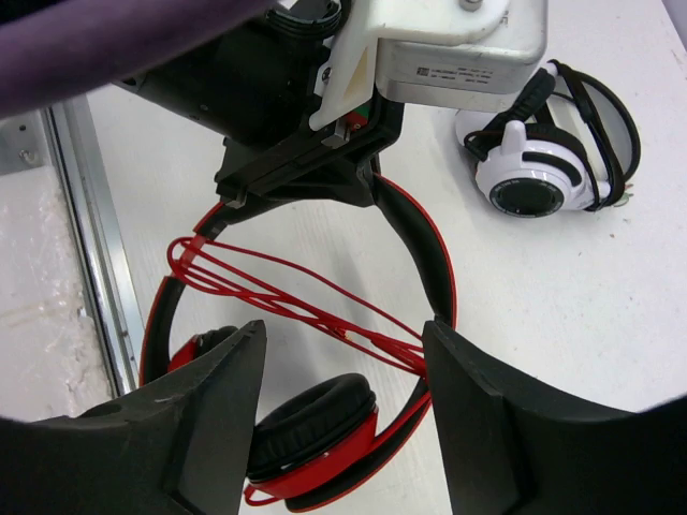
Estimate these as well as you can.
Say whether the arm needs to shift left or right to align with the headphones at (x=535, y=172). right
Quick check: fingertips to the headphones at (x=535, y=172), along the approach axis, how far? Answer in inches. approximately 8.5in
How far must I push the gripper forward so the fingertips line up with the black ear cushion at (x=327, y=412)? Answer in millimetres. approximately 9mm
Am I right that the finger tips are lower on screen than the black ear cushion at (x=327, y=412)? no
